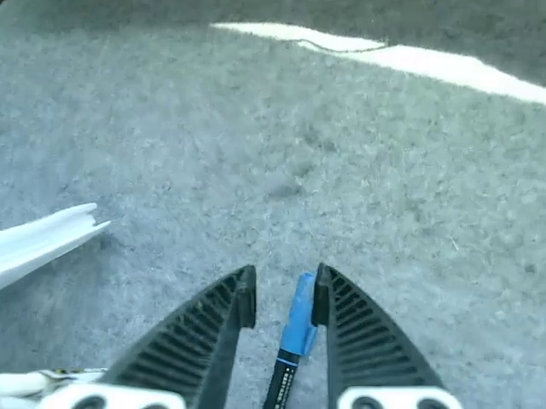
The z-distance from the camera to the spot at pixel (430, 137) is 22.8 centimeters.
Measured from the camera, the farther of the spot at pixel (406, 192) and the spot at pixel (147, 103) is the spot at pixel (147, 103).
The spot at pixel (503, 191) appears at a camera distance of 20.4 centimeters.
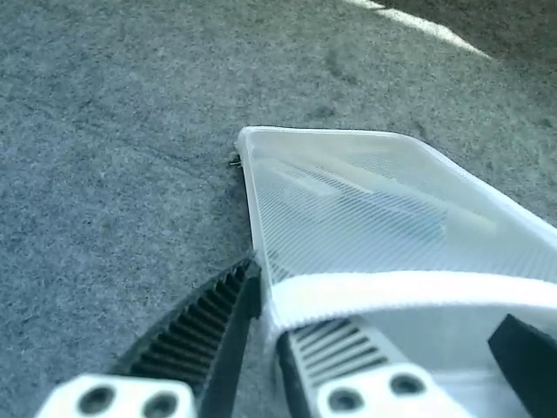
The z-distance from the camera to the spot at pixel (36, 393) is 23.0 centimeters.
Measured from the camera, the farther of the spot at pixel (330, 14) and the spot at pixel (102, 323) is the spot at pixel (330, 14).
The spot at pixel (434, 390) appears at a camera distance of 7.3 centimeters.
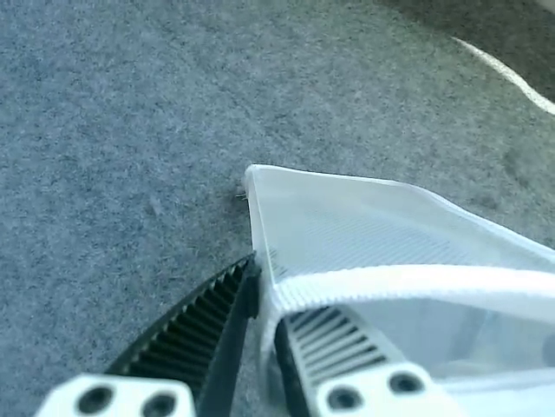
The z-distance from the camera to the spot at pixel (528, 57) is 37.1 centimeters.
Measured from the camera, the farther of the spot at pixel (199, 325) and the spot at pixel (3, 15) is the spot at pixel (3, 15).
The spot at pixel (212, 295) appears at a camera distance of 11.5 centimeters.
